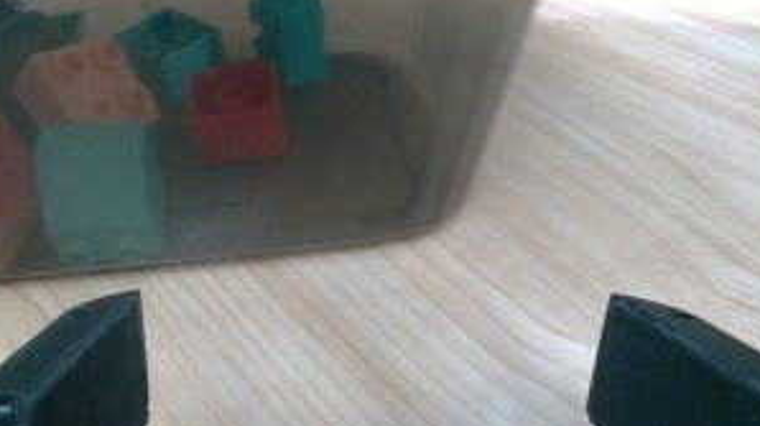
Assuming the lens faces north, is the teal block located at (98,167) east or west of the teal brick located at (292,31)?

west

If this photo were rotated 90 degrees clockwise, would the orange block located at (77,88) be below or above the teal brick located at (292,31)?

above

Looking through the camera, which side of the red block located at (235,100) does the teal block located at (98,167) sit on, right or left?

left

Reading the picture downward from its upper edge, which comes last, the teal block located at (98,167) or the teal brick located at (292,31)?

the teal block

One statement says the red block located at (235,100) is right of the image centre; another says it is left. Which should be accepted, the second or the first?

the second

